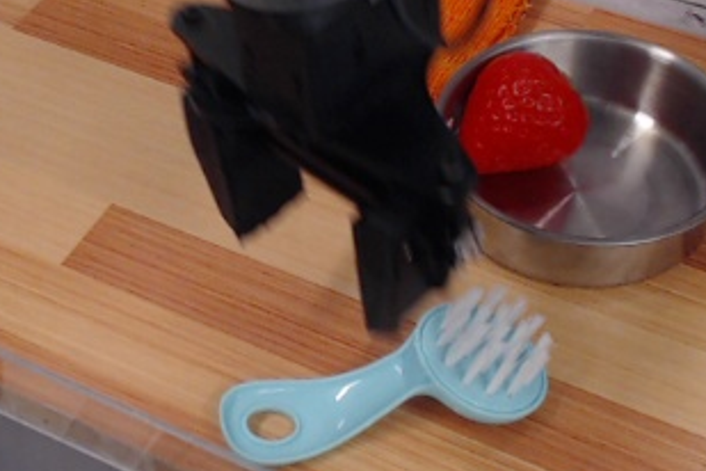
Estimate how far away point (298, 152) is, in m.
0.36
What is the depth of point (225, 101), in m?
0.38
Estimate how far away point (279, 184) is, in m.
0.41
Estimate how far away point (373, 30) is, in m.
0.33
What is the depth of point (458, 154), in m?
0.33
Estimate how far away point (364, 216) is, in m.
0.34
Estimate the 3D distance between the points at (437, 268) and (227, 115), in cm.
7.0
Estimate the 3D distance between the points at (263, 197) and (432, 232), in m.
0.08
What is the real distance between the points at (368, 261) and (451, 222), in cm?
2.7
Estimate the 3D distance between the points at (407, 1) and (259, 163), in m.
0.08
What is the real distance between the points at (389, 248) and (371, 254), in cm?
1.1
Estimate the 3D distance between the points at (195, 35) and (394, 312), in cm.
8.9
